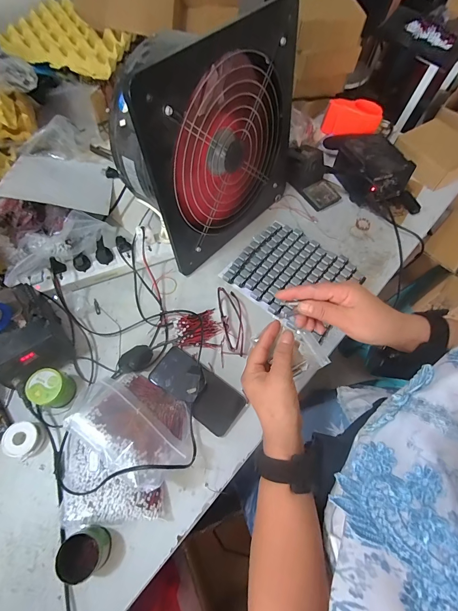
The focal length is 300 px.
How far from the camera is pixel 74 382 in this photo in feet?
1.704

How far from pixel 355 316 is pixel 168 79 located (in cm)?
36.2

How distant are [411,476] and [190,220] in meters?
0.484

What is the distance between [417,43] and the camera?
1271 millimetres

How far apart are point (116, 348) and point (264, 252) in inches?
14.36

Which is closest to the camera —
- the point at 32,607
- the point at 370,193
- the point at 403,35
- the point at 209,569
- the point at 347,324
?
the point at 347,324

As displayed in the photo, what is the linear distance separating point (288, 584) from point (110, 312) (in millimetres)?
502

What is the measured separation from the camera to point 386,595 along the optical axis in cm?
14.1

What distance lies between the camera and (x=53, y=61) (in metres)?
0.760

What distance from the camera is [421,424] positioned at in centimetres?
20.3

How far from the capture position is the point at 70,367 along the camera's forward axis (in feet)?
1.764

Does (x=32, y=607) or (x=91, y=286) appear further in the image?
(x=91, y=286)

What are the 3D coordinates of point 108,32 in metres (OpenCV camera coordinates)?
(-0.303, -0.675, 0.784)

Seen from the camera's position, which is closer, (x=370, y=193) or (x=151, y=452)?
(x=151, y=452)

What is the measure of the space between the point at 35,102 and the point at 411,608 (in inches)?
46.16

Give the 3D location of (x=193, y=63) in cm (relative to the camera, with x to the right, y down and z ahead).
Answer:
(-4.7, -30.9, 40.6)

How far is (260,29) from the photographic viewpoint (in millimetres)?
455

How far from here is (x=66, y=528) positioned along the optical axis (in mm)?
407

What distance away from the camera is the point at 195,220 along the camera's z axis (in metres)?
0.559

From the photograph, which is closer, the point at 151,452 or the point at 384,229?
the point at 151,452

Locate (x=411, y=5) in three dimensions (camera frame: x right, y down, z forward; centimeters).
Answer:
(71.4, -116.8, 127.5)

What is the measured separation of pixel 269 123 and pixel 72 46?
0.565 m

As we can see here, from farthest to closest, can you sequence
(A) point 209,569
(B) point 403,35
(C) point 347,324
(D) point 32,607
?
(B) point 403,35
(A) point 209,569
(D) point 32,607
(C) point 347,324
